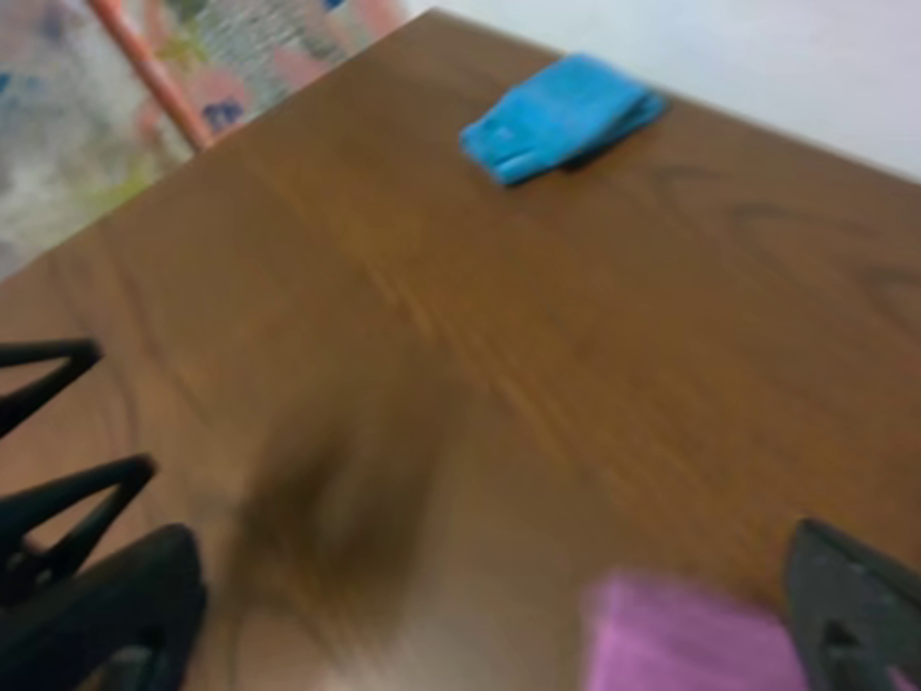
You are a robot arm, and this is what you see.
Tell me how wide the blue cloth @ (580, 104) is. Reply in plain English.

Side to side, the width of the blue cloth @ (580, 104) is about 163 millimetres.

distance camera the blue cloth @ (580, 104)
Reply in plain English.

Measured from the camera, the blue cloth @ (580, 104) is 581 millimetres away.

